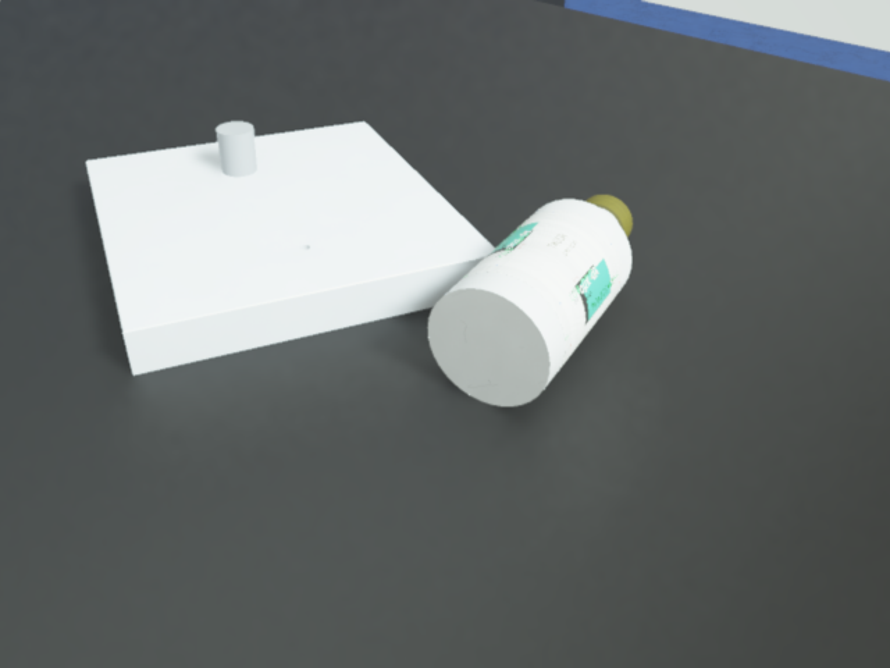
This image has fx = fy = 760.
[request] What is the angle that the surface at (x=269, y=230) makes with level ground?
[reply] Roughly 0°
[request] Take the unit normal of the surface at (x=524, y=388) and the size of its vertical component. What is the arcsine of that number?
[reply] Roughly 0°
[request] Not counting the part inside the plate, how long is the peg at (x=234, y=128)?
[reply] Roughly 3 cm
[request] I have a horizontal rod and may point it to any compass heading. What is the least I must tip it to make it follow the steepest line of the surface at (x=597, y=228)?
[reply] Roughly 28°
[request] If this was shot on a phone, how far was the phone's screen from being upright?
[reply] Roughly 36°
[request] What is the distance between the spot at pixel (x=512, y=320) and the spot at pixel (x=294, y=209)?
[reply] Roughly 17 cm
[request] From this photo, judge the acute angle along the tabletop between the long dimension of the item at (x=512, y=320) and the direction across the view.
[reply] Roughly 60°
